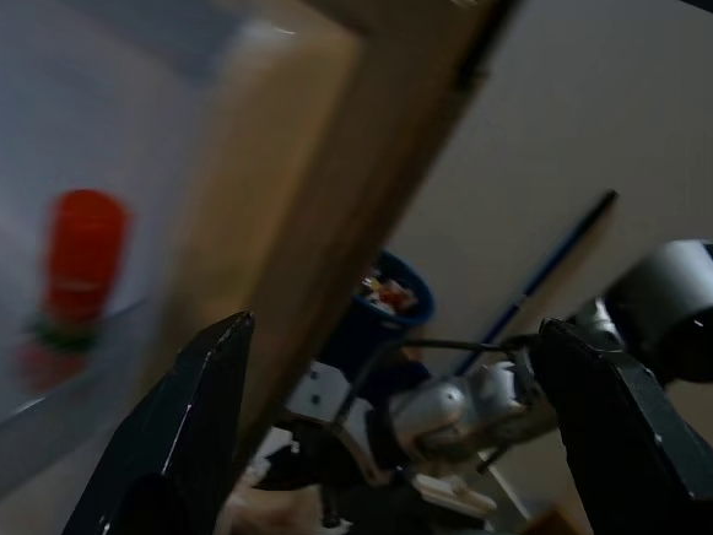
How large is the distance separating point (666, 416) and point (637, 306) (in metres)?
0.252

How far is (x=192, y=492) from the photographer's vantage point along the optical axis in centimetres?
7.4

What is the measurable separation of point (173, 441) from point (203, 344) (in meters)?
0.023

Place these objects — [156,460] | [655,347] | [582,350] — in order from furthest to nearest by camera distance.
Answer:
[655,347] > [582,350] > [156,460]

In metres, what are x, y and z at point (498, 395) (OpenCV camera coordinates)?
(0.097, 0.087, 0.338)

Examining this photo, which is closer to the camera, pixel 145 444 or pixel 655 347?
pixel 145 444

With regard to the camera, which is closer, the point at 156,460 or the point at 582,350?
the point at 156,460

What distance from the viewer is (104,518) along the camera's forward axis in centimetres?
6.2

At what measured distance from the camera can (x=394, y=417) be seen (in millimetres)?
379

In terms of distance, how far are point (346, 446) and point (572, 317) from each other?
19.1 cm

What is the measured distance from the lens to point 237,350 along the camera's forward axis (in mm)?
101

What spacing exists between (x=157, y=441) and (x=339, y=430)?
315 millimetres

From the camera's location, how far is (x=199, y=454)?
7.8 cm

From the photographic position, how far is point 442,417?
0.354m

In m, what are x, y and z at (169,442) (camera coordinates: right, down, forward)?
(-0.026, 0.025, 0.069)

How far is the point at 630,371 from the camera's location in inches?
3.29

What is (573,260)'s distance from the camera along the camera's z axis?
956 millimetres

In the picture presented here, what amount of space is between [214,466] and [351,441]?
1.007ft

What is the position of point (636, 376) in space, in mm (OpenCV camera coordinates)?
(47, 18, 82)

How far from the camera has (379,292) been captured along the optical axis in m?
0.974

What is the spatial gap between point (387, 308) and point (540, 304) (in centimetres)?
32.2

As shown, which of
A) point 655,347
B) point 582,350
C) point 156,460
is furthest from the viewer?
point 655,347
